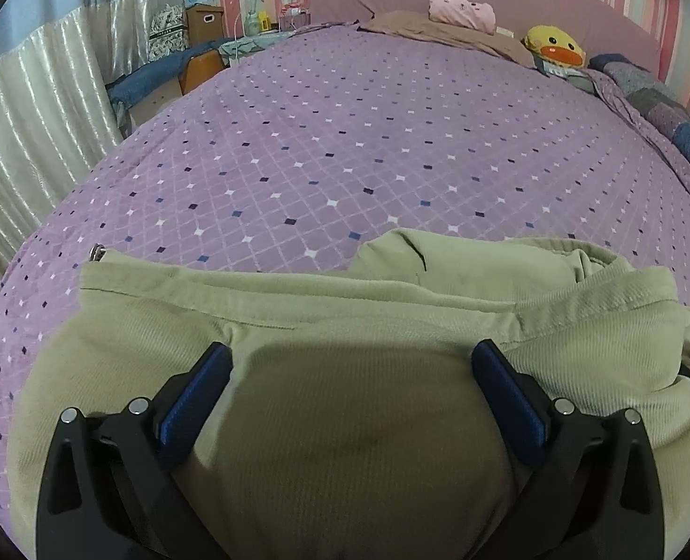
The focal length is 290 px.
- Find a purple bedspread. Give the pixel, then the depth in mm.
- (349, 153), 273 millimetres
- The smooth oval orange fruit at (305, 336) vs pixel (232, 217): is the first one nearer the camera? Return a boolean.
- not in this picture
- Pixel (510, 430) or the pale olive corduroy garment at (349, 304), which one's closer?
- pixel (510, 430)
